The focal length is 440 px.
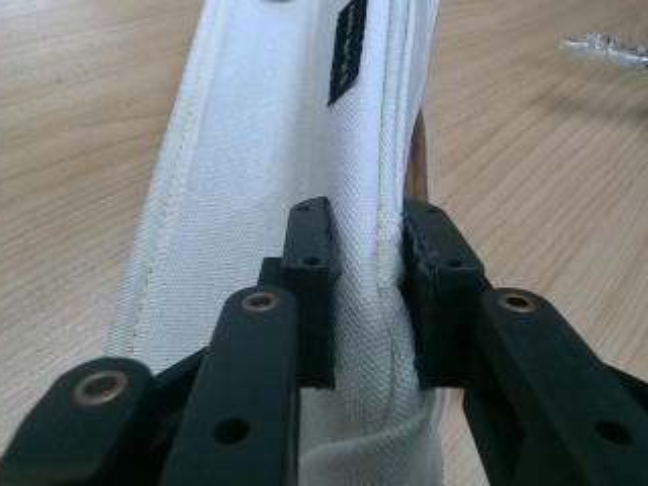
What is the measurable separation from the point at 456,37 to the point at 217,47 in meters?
0.157

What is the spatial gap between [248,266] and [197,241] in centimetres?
2.1

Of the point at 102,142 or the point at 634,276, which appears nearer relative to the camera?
the point at 102,142

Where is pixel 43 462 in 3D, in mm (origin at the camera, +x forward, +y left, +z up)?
(48, 31, -24)

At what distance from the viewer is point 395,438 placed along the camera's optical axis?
8.6cm

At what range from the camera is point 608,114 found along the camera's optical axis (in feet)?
0.936

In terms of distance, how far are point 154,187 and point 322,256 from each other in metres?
0.110

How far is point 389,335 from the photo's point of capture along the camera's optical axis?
0.090m

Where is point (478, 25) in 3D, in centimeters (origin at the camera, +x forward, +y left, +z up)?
(29.0, -10.4, 14.6)

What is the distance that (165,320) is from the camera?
0.146 meters

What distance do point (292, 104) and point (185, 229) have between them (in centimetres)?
7.5

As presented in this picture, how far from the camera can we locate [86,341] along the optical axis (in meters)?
0.144

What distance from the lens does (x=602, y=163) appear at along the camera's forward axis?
26.0cm

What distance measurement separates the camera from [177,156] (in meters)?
0.178

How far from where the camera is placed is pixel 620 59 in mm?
270

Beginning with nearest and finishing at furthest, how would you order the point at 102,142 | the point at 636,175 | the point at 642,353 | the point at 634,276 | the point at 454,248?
the point at 454,248 → the point at 102,142 → the point at 642,353 → the point at 634,276 → the point at 636,175

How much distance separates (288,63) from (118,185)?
0.311 ft

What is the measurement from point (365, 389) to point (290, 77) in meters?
0.157

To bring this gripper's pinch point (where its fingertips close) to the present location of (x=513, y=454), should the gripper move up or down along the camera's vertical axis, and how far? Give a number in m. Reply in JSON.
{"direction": "down", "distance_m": 0.030}

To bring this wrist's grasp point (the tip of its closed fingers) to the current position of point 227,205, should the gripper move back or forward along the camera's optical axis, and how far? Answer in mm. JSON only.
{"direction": "forward", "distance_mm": 61}

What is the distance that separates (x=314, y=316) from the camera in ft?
0.273

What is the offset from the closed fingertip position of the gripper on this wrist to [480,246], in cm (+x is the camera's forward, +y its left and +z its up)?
(9.4, -6.1, 0.1)

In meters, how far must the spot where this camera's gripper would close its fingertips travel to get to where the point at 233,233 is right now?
0.074

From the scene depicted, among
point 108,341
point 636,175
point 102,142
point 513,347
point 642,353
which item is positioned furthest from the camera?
point 636,175

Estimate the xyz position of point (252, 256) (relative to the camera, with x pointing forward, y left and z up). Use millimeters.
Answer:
(166, 27, -5)

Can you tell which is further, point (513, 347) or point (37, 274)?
point (37, 274)
